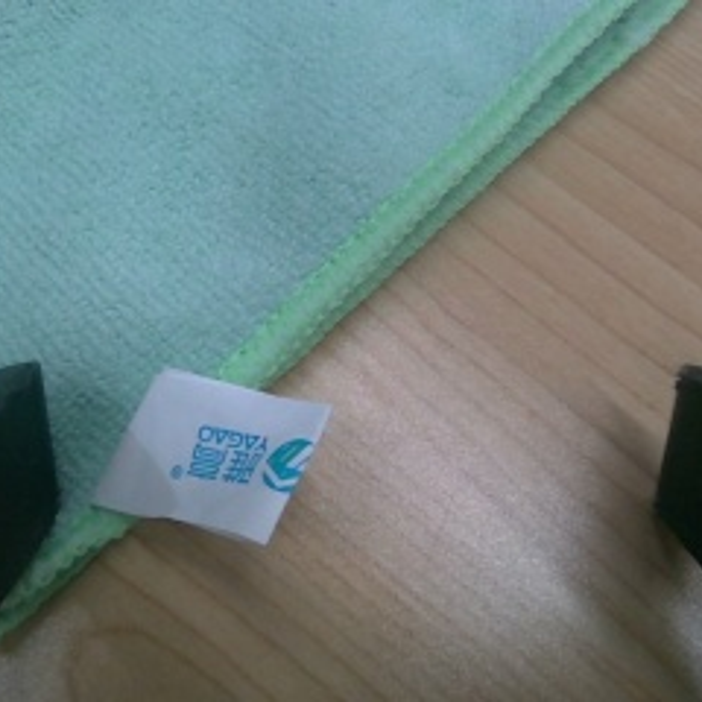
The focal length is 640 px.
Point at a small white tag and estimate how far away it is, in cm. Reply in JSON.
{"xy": [217, 443], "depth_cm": 9.2}
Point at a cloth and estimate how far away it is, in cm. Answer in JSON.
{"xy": [106, 188], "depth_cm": 11.9}
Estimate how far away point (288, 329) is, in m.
0.106
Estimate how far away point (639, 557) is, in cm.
9.4
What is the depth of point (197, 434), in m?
0.093
